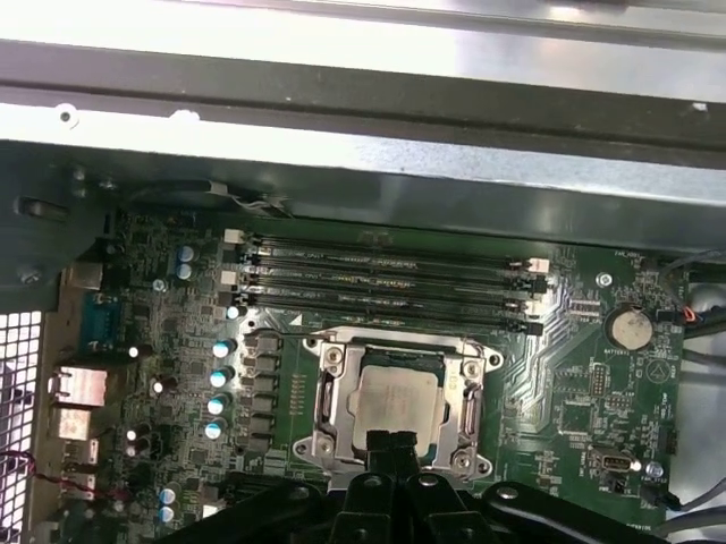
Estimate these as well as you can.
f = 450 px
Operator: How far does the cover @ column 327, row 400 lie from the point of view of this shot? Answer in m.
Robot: 0.226
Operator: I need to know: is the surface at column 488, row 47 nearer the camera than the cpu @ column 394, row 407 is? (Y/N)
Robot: N.
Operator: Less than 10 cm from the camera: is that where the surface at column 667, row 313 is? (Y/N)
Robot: N.
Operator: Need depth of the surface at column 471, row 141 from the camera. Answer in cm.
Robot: 8.3
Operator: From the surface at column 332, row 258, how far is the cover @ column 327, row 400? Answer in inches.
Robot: 2.8
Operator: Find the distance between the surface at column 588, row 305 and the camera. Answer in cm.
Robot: 23.0
